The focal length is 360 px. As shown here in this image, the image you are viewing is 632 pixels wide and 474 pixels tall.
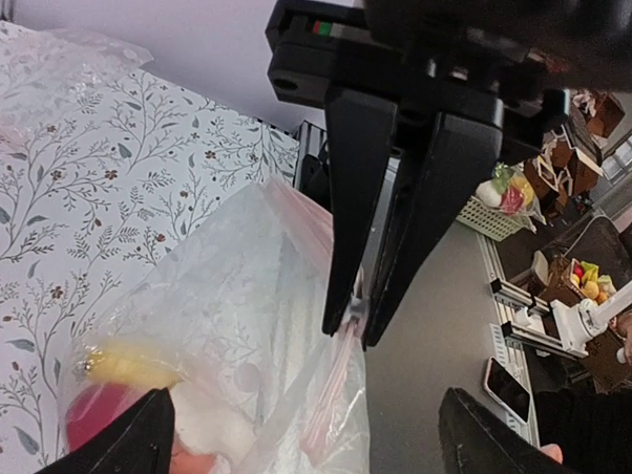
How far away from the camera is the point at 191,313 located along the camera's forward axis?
14.70 inches

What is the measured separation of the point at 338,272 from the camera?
110 mm

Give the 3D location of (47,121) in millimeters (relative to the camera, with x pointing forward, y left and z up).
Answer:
(396, 386, 166)

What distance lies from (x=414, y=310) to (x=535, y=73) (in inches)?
20.28

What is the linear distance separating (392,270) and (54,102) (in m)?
0.566

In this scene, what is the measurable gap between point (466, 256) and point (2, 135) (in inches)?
34.65

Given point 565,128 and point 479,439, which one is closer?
point 479,439

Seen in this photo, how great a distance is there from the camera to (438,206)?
9.8cm

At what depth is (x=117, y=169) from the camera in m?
0.422

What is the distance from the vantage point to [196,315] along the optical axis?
14.79 inches

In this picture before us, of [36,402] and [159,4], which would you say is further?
[159,4]

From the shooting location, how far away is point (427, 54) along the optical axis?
89 mm

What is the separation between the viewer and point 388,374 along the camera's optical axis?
46.3 cm

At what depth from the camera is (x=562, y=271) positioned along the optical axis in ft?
3.886

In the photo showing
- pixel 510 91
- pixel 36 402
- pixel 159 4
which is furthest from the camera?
pixel 159 4

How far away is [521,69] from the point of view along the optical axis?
88 mm

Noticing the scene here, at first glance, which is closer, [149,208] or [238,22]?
[149,208]

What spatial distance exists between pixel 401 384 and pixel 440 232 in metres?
0.427

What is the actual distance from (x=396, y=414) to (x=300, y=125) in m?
0.568

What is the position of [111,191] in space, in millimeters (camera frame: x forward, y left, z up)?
(401, 259, 57)

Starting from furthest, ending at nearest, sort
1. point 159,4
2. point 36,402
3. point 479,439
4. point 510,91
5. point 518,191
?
1. point 518,191
2. point 159,4
3. point 36,402
4. point 510,91
5. point 479,439

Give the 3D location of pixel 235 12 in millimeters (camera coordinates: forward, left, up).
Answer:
(539, 140, 400)

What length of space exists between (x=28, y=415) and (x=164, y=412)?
0.277 meters
